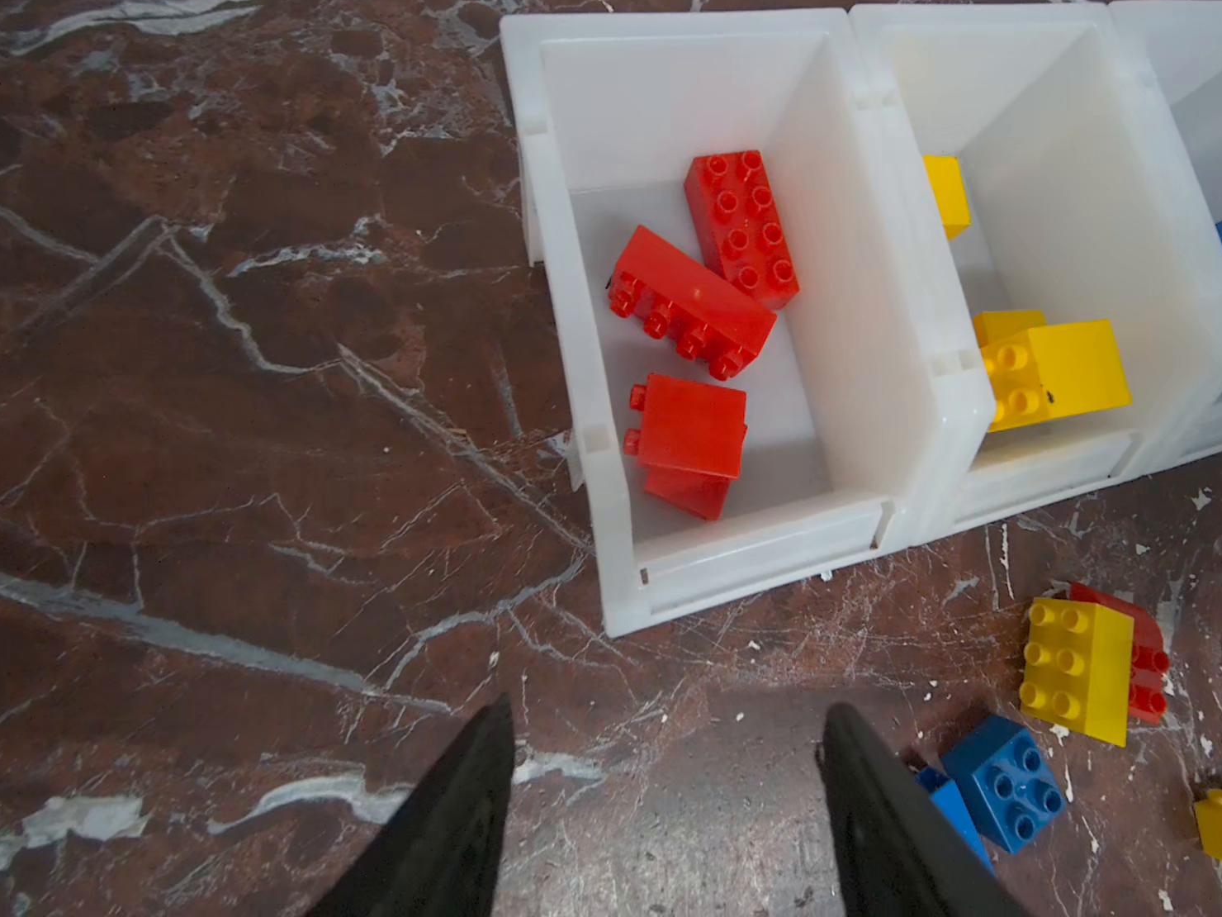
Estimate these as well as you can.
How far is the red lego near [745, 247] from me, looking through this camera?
9.1 inches

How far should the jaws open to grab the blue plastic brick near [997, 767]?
1.4 inches

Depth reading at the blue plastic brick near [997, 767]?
8.7 inches

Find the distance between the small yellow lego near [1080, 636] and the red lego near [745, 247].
8.1 inches

